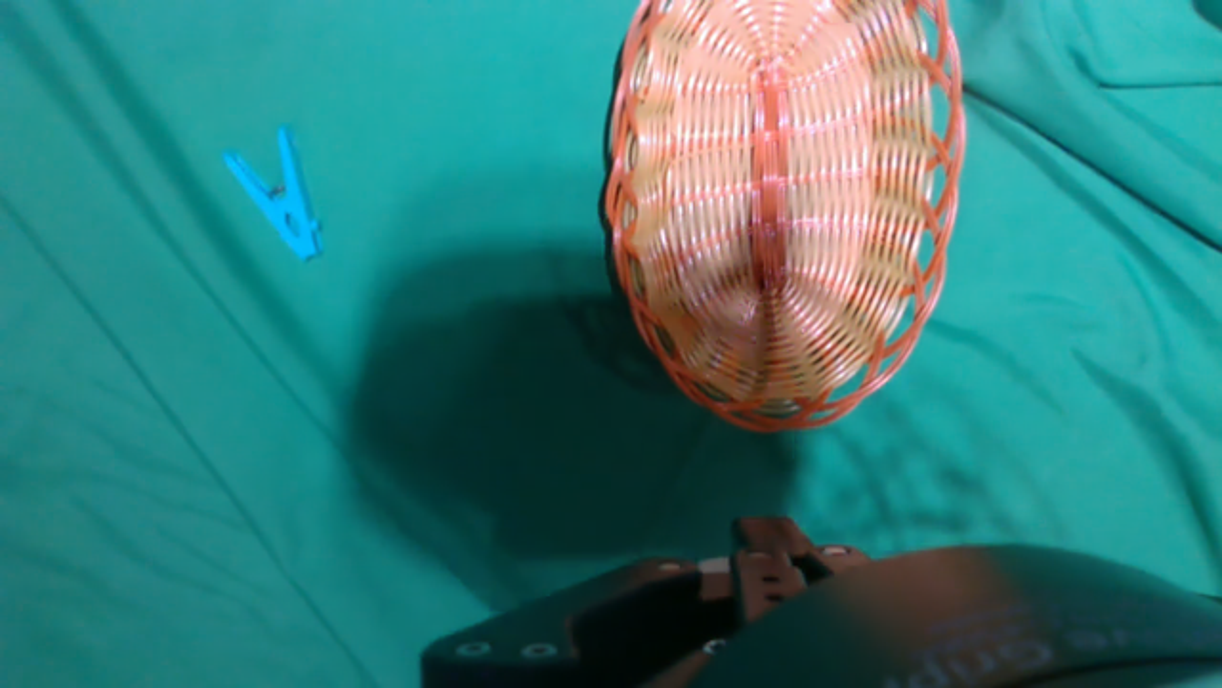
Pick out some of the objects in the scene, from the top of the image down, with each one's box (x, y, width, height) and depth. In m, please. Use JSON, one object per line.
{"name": "wicker basket", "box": [605, 0, 361, 432], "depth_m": 0.394}
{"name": "blue clothespin", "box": [223, 126, 98, 136], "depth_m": 0.384}

